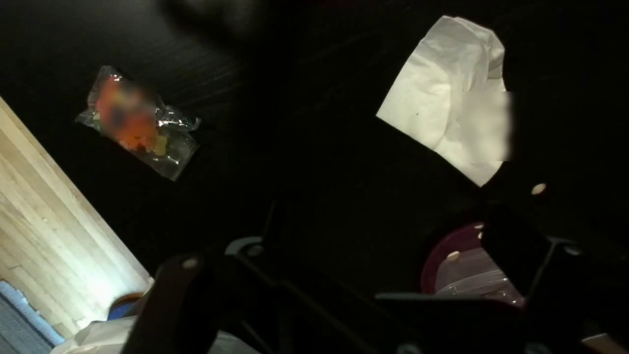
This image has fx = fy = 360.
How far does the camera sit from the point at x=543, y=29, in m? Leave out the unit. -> 0.393
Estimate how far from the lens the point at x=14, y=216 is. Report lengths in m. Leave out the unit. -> 1.456
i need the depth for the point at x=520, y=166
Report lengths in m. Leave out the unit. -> 0.461
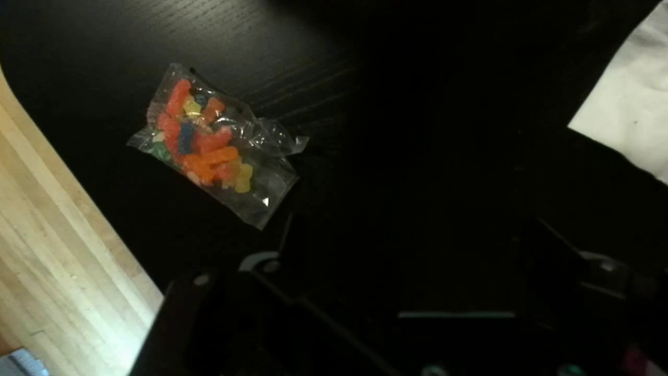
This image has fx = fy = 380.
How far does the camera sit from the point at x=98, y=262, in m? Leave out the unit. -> 1.332
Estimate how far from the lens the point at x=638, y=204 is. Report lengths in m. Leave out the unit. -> 0.326
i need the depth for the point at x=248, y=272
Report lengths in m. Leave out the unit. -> 0.114
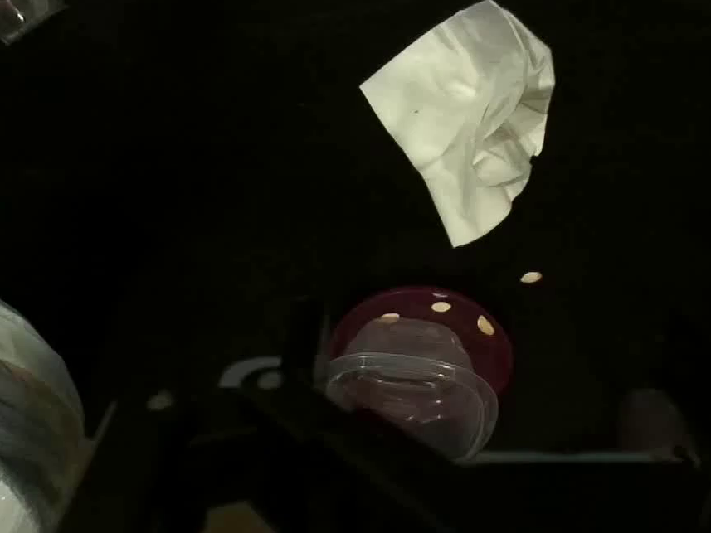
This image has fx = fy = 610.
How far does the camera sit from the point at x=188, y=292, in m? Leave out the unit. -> 0.631
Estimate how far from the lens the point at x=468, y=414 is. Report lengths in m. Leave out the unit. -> 0.608
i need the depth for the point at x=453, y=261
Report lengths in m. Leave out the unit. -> 0.566
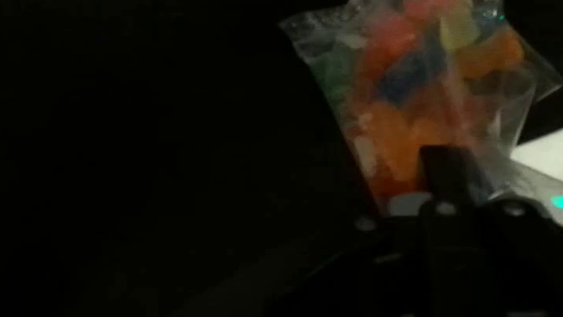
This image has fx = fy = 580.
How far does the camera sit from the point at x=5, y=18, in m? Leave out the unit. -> 0.294
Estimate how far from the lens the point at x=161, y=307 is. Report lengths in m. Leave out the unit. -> 0.371
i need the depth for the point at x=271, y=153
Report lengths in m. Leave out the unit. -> 0.324
